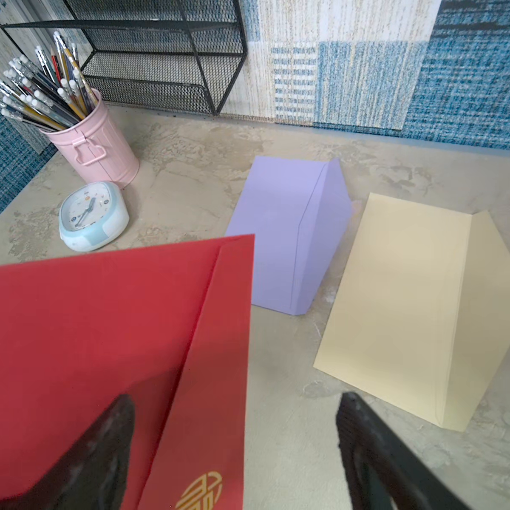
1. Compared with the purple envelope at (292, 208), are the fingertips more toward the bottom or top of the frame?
bottom
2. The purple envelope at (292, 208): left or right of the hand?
right
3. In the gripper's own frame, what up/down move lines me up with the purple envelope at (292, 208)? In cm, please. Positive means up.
-3.5
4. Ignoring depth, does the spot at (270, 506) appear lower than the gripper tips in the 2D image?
yes
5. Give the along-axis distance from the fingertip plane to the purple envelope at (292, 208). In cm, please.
30.9
